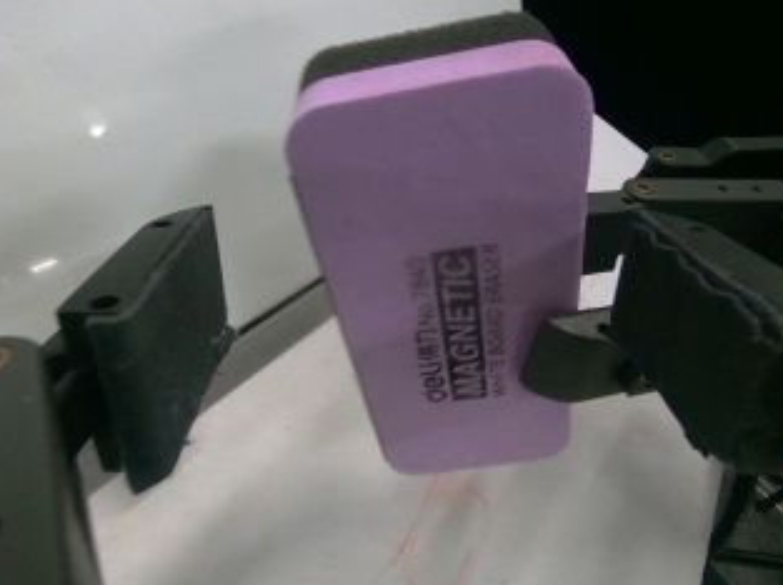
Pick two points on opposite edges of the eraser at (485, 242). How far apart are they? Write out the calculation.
True size ≈ 4.7 cm
Edge pixels: (323, 272), (584, 224)
Size in the image = √((584 − 323)² + (272 − 224)²) = 265 px
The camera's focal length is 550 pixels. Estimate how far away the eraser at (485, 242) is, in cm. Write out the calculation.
Depth = focal length × true size / size in the image = 550 × 4.7 / 265 = 9.8 cm
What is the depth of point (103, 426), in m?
0.071
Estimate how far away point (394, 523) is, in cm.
19.0
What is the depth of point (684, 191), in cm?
15.0
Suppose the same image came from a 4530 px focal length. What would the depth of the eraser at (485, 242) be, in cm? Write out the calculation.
Depth = focal length × true size / size in the image = 4530 × 4.7 / 265 = 80.3 cm
